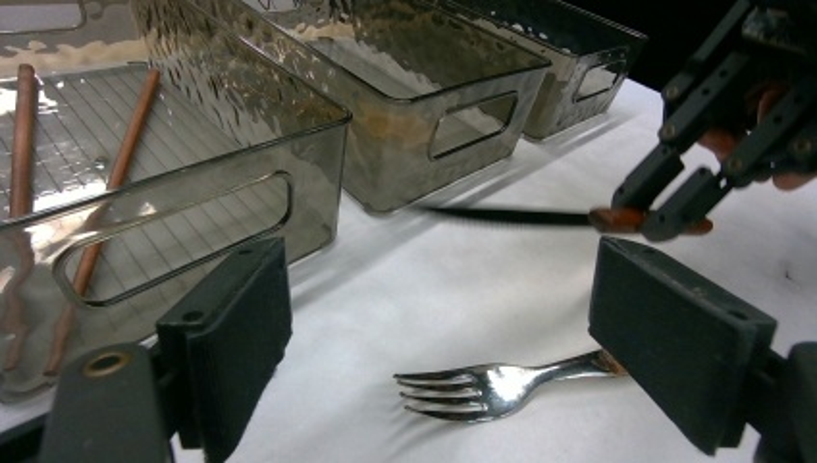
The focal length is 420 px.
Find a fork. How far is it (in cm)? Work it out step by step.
Pixel: (473, 394)
Edges: (508, 365), (514, 411)
Span in the image = sqrt((514 - 508)^2 + (411 - 365)^2) = 46 px
True span ≈ 2.1 cm
Distance = focal length * true span / span in the image = 420 * 2.1 / 46 = 19.2 cm
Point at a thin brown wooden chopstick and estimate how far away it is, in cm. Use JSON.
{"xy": [120, 168], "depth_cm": 23.2}
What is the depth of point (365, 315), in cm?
20.1
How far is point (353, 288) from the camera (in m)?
0.211
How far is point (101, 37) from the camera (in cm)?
31.4
